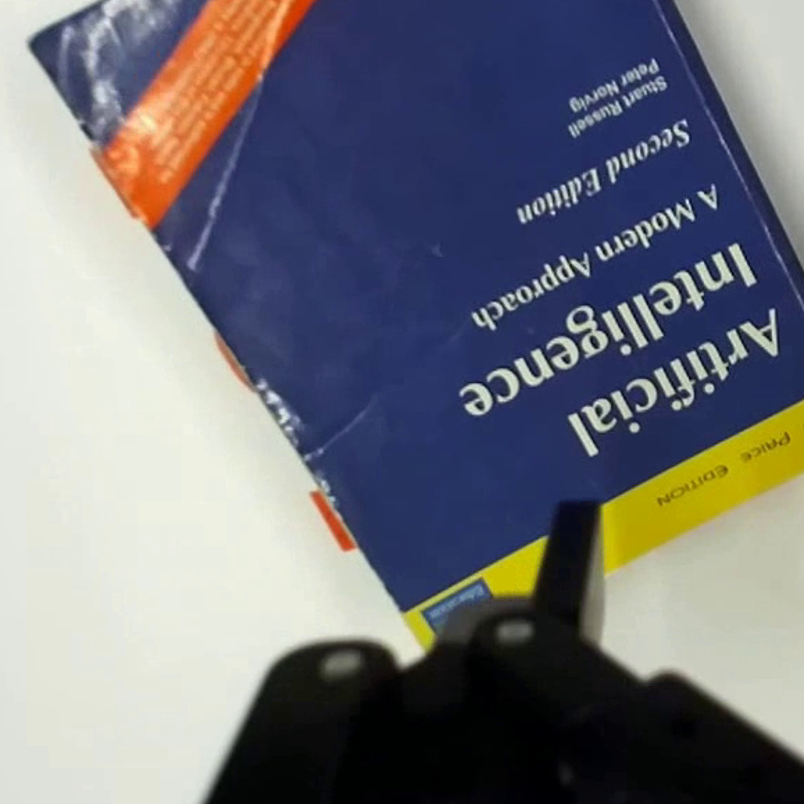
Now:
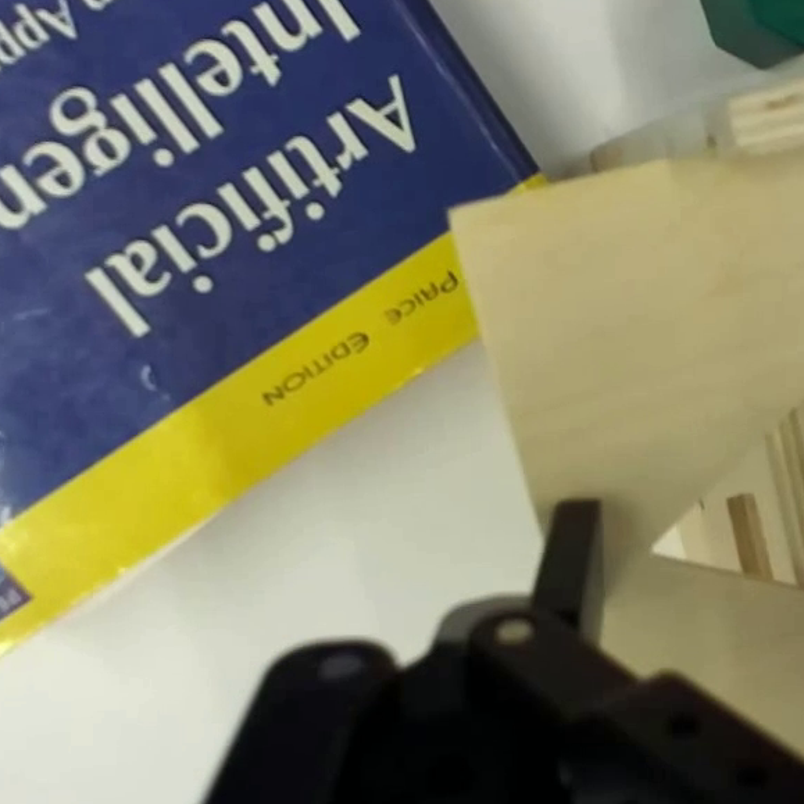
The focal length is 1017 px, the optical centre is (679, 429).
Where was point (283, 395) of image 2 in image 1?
[669, 500]
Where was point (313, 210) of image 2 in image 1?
[708, 387]
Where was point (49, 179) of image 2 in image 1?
[558, 358]
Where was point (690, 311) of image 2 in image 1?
out of view
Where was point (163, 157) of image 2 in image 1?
[625, 349]
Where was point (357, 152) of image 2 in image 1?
[741, 354]
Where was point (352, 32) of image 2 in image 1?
[751, 281]
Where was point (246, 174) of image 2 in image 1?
[672, 363]
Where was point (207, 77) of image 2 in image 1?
[660, 303]
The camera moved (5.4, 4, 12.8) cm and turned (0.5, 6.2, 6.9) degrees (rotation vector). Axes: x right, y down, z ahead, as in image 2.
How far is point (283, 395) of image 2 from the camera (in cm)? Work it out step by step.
In image 1: (669, 500)
Lens distortion: small
With the camera's turn undone = (669, 500) rotated by (-0.5, -6.2, -6.9) degrees = (568, 517)
Shift in x = 568 - 283 = 285 px
Pixels from centre = 568 - 679 = -111 px
Depth = (focal length * move right - pixels from centre * move ahead) / shift = (1017 * 5.4 - (-111) * 12.8) / 285 = (5491.8 - (-1420.8)) / 285 = 6912.6 / 285 = 24.3 cm
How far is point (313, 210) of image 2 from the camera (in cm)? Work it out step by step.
In image 1: (708, 387)
Lens distortion: small
With the camera's turn undone = (708, 387) rotated by (-0.5, -6.2, -6.9) degrees = (593, 399)
Shift in x = 593 - 313 = 280 px
Pixels from centre = 593 - 679 = -86 px
Depth = (focal length * move right - pixels from centre * move ahead) / shift = (1017 * 5.4 - (-86) * 12.8) / 280 = (5491.8 - (-1100.8)) / 280 = 6592.6 / 280 = 23.5 cm
